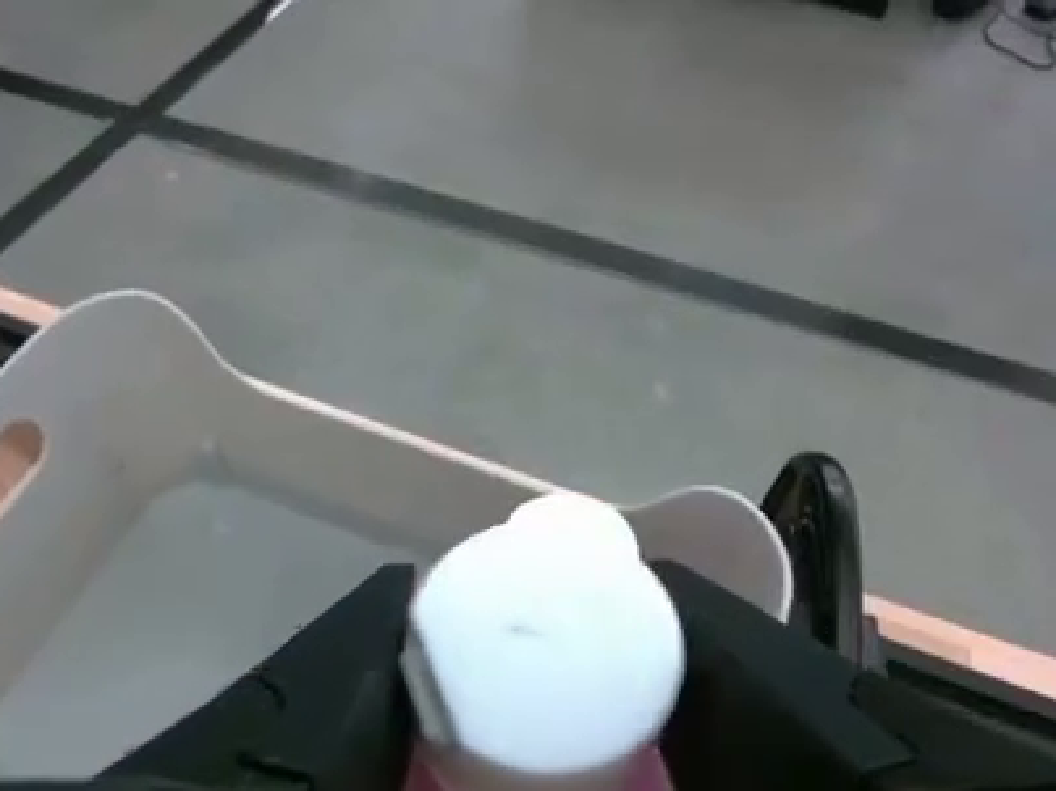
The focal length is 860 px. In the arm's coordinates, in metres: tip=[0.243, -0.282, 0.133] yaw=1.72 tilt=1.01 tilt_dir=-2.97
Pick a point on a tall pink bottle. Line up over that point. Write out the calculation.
Tall pink bottle: at (533, 784)
Where the gripper would land: (547, 609)
Gap right in the picture ≈ -0.003 m
Gap up in the picture ≈ -0.026 m
Picture right, in the arm's axes = (cos(yaw), sin(yaw)) = (cos(1.72), sin(1.72)) = (-0.149, 0.989)
Picture up, in the arm's axes = (-sin(yaw), cos(yaw)) = (-0.989, -0.149)
Move = gap right · picture right + gap up · picture up = -0.003 · (-0.149, 0.989) + (-0.026) · (-0.989, -0.149) = (0.026, 0.001) m
Target = tip + move = (0.243, -0.282) + (0.026, 0.001) = (0.269, -0.281) m
Distance to move = √(0.026² + 0.001²) = 0.026 m
Lined up before moving (within 0.02 m)? 0.026 ≥ 0.02, so no
